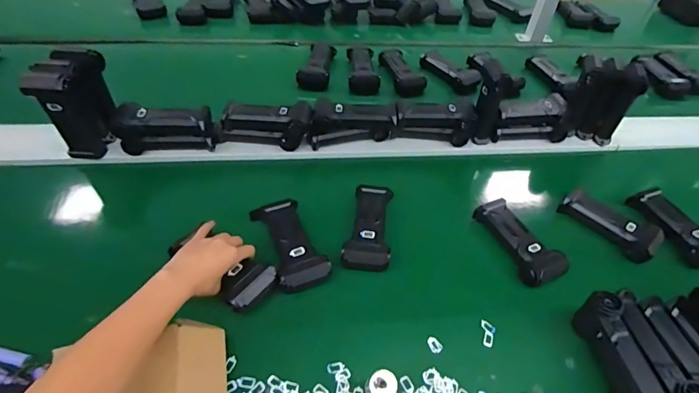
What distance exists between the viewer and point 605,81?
28.84 inches

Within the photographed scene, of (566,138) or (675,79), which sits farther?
(675,79)

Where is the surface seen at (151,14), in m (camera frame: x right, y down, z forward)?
(-0.530, -0.491, 1.127)

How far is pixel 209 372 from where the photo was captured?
45.0cm

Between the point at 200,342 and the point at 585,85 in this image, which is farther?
the point at 585,85

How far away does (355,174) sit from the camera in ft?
2.752

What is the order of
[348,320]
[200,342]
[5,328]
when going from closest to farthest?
1. [200,342]
2. [348,320]
3. [5,328]

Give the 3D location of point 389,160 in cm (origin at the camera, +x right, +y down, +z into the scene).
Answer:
(8.2, -7.3, 81.1)

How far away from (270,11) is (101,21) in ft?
1.587

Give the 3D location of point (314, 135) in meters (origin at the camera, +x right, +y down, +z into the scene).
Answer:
(-0.063, -0.113, 0.754)

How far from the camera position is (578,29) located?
1216 mm

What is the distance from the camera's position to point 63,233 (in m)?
0.997

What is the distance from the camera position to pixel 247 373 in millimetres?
486

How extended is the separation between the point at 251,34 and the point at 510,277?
39.70 inches

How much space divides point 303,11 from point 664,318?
1072mm

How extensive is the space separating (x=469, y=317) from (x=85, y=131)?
71.3cm

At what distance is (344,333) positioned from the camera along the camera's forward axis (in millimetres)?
527

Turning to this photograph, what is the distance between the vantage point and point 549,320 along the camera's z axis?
558 millimetres

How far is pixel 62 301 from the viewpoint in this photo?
100.4cm

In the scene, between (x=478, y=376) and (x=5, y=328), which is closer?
(x=478, y=376)

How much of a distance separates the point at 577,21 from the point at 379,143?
2.831ft

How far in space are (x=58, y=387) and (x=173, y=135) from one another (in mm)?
495

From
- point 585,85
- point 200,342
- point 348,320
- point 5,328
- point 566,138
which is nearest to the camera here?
point 200,342
